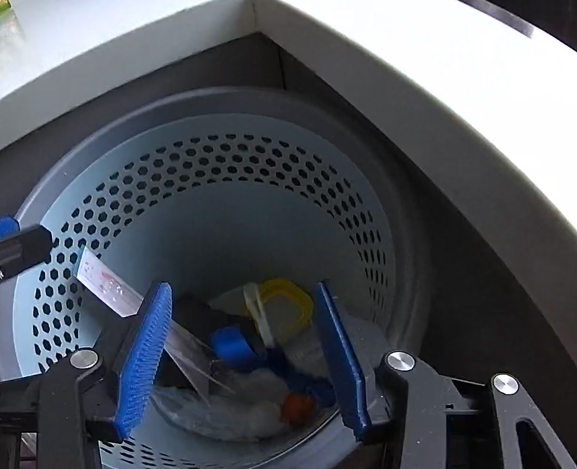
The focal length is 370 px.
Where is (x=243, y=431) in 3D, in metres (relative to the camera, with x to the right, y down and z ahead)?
(-0.037, 0.189, 0.311)

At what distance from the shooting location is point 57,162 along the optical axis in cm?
23.0

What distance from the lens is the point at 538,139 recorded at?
101 mm

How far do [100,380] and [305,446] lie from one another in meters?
0.085

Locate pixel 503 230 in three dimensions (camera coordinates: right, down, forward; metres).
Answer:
(0.077, 0.000, 0.114)

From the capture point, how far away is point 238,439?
0.300 m

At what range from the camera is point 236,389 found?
0.348 metres

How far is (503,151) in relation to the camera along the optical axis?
100 millimetres

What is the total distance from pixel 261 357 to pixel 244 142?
21.7 cm

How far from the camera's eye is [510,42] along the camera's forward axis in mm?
138

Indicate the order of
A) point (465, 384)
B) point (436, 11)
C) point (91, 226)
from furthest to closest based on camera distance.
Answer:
point (91, 226) > point (436, 11) > point (465, 384)

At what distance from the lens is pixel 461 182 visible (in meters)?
0.126

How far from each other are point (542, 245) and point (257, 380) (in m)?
0.319

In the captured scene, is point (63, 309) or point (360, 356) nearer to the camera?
point (360, 356)

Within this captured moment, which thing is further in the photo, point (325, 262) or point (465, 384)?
point (325, 262)

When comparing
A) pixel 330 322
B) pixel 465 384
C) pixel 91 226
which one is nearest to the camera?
pixel 465 384

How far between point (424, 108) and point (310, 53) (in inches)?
3.67

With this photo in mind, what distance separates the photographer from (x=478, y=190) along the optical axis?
11.8cm

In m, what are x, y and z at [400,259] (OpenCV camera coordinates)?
(0.053, 0.012, 0.167)

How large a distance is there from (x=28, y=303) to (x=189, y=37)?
8.63 inches

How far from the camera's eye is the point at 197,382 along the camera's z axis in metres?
0.318

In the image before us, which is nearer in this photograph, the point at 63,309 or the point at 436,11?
the point at 436,11

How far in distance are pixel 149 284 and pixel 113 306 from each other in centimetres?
9.0
